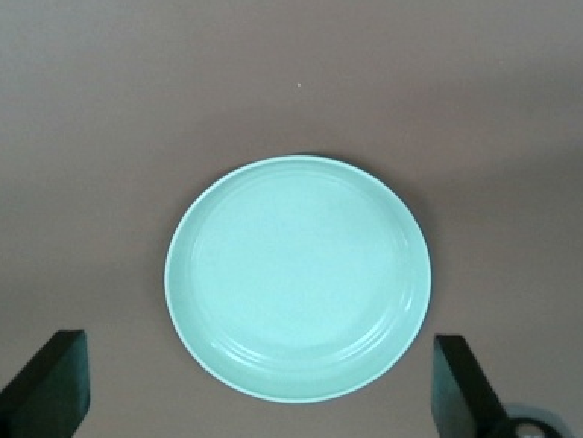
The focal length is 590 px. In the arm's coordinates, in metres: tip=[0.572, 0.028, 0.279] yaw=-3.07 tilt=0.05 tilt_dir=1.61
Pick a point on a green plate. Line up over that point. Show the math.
Green plate: pixel (298, 277)
Spot straight below the gripper: (286, 150)
Offset right in the picture ≈ 0.007 m
Offset up in the picture ≈ -0.102 m
Picture right, in the arm's axes = (cos(yaw), sin(yaw)) = (cos(-3.07), sin(-3.07)) = (-0.997, -0.072)
Picture up, in the arm's axes = (-sin(yaw), cos(yaw)) = (0.072, -0.997)
Move = offset right × picture right + offset up × picture up = 0.007 × (-0.997, -0.072) + (-0.102) × (0.072, -0.997) = (-0.014, 0.101) m
Goal = tip + move = (0.572, 0.028) + (-0.014, 0.101) = (0.558, 0.129) m
Distance to move = √((-0.014)² + 0.101²) = 0.102 m
Lined up before moving (within 0.02 m)? 0.102 ≥ 0.02, so no
